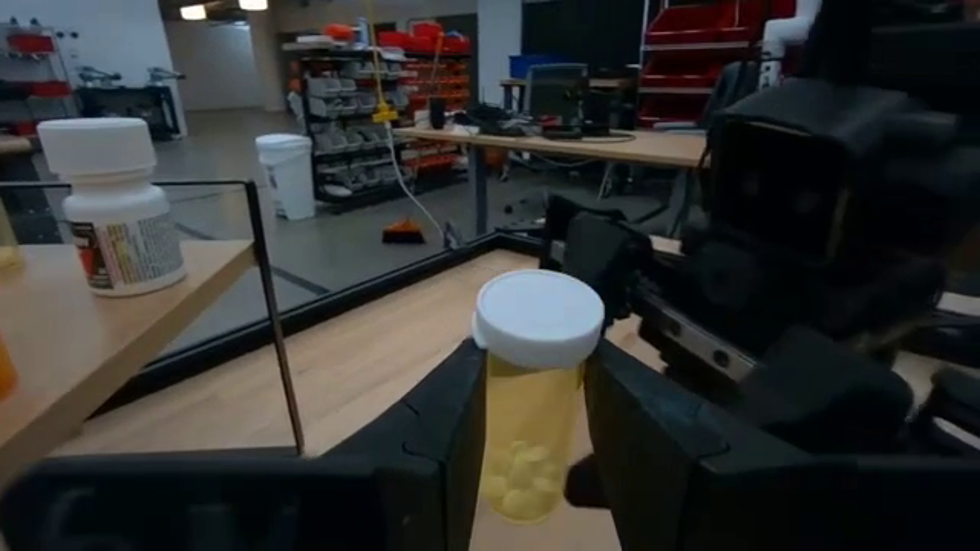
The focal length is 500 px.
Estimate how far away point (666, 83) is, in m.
3.66
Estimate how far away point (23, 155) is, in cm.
187.5
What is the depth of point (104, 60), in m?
4.33
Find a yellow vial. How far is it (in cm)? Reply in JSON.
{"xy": [539, 314], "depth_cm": 9.9}
